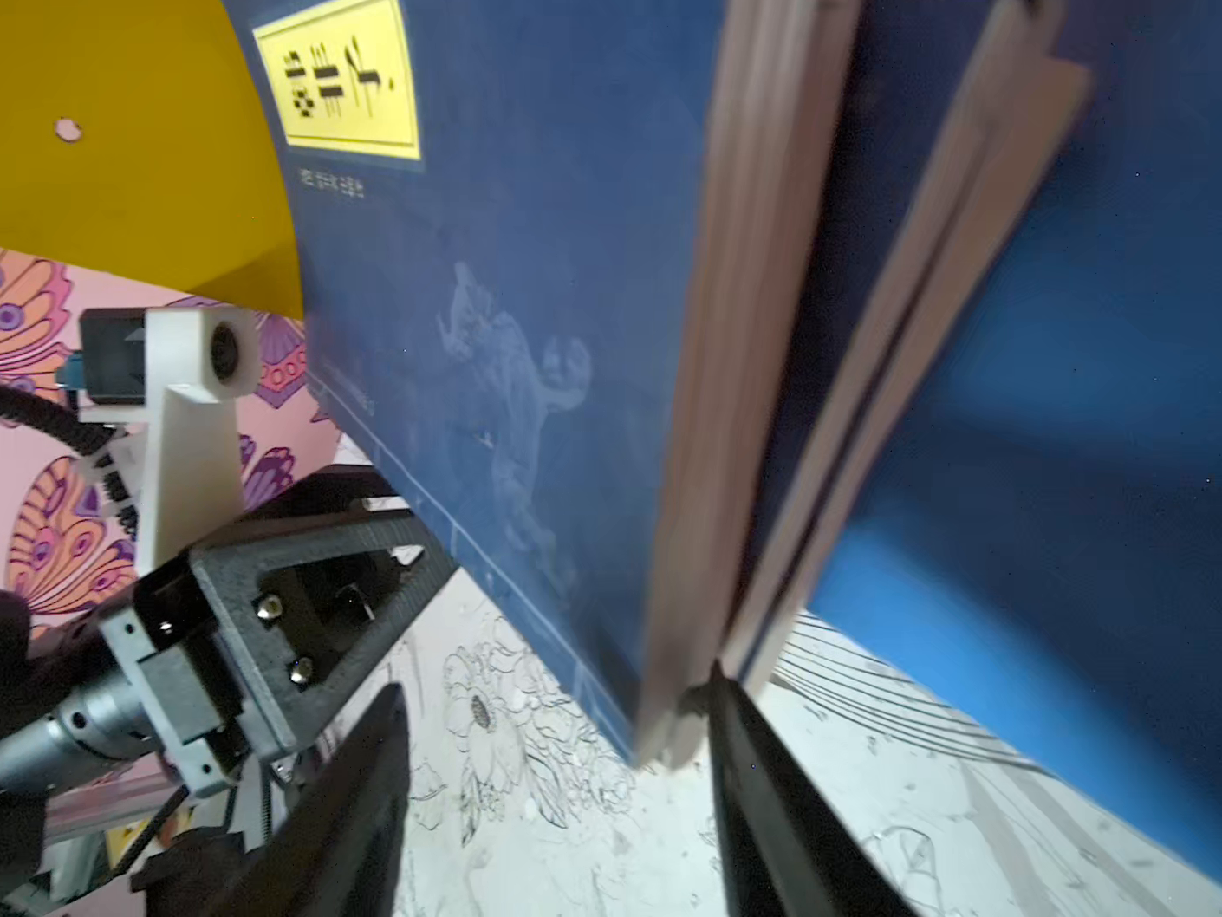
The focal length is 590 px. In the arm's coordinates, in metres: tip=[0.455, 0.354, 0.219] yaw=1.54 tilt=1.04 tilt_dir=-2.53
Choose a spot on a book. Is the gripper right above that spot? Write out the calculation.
Book: pixel (549, 66)
Where the gripper would land: (620, 700)
Offset right in the image: about 0.026 m (as if seen from straight overhead; perspective puts the point's pixel left of the landing spot)
Offset up in the image: about 0.085 m
Image right, in the arm's axes = (cos(yaw), sin(yaw)) = (cos(1.54), sin(1.54)) = (0.031, 1.000)
Image up, in the arm's axes = (-sin(yaw), cos(yaw)) = (-1.000, 0.031)
Move = offset right * image right + offset up * image up = 0.026 * (0.031, 1.000) + 0.085 * (-1.000, 0.031) = (-0.084, 0.029) m
Goal = tip + move = (0.455, 0.354) + (-0.084, 0.029) = (0.371, 0.383) m
Distance to move = sqrt((-0.084)^2 + 0.029^2) = 0.089 m
Lined up (within 0.02 m)? 0.089 >= 0.02, so no
